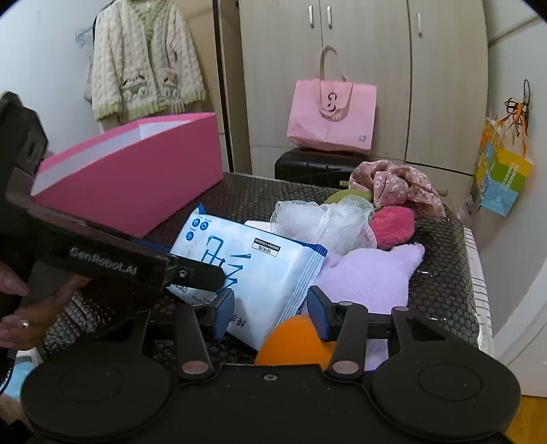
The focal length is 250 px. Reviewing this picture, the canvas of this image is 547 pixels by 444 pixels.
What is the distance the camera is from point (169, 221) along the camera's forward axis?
313 mm

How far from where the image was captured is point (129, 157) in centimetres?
23.7

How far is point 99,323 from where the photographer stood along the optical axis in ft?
0.579

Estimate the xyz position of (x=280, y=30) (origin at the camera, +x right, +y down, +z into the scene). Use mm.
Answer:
(44, -849, 792)

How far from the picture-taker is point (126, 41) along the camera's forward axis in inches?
27.94

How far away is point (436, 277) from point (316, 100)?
0.848 m

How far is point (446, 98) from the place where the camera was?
2.317ft

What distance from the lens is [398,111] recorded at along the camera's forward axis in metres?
0.822

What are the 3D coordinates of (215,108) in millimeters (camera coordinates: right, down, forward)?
(-284, -681, 1214)

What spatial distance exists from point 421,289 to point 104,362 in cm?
22.3

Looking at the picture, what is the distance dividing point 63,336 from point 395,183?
1.089 ft

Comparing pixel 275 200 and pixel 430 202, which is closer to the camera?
pixel 430 202

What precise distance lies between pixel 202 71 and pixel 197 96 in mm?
184

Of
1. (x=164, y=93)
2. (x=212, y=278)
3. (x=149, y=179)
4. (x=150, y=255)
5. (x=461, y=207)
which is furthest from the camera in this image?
(x=164, y=93)

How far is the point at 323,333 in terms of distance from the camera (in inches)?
4.20

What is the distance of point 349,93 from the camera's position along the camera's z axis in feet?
2.588

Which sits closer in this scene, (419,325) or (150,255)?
(419,325)

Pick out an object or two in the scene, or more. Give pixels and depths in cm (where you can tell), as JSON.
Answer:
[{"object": "lilac plush toy", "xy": [369, 277], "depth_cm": 15.2}, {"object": "pink fluffy ball", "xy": [393, 225], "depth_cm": 21.2}, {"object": "crumpled floral cloth", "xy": [397, 188], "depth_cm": 20.9}, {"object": "white mesh sponge", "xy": [321, 222]}, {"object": "open pink box", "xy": [137, 178], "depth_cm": 25.5}, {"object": "orange ball", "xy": [294, 342], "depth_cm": 12.7}]
